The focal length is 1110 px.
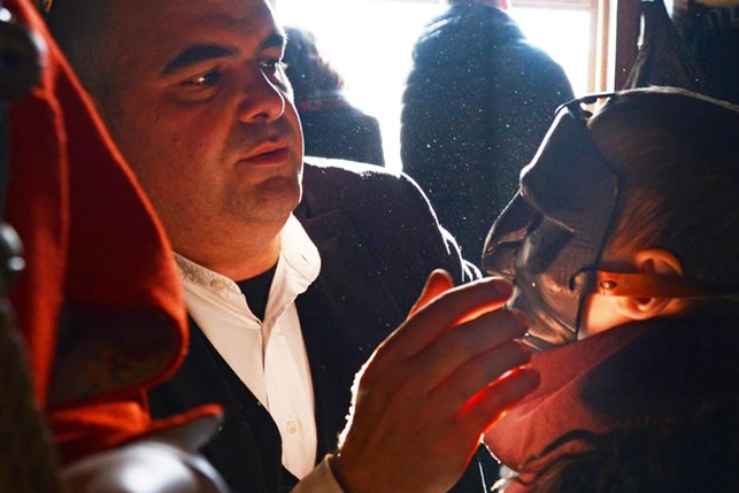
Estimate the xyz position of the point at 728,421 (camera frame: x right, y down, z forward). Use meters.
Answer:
(0.31, 0.15, 0.97)

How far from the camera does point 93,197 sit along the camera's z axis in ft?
1.84

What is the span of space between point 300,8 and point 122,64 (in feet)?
8.11

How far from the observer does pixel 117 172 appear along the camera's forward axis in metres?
0.57

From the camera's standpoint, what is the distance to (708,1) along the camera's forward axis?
3.03 metres

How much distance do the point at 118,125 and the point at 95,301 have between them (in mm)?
876

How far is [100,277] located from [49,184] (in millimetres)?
62

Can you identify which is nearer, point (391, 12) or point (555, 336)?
point (555, 336)

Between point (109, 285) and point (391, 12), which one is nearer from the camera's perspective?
point (109, 285)

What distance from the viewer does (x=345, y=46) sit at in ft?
11.1

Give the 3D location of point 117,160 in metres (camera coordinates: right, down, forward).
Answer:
(-0.13, -0.05, 0.58)

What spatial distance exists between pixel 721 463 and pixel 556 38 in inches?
114

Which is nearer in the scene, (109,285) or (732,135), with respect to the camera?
(109,285)

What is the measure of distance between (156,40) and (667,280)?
2.22 ft

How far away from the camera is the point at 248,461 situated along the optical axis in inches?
46.9

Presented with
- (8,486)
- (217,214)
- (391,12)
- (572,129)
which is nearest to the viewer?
(8,486)

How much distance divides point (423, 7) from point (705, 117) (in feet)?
9.14

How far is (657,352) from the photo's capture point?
1.03 metres

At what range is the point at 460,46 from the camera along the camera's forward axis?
2.25 metres

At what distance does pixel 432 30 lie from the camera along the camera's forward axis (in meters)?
2.35

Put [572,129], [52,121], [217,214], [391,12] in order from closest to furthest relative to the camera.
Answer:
[52,121], [572,129], [217,214], [391,12]

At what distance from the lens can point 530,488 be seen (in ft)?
3.36

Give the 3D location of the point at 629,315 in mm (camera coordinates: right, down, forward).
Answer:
(250, 66, 1076)
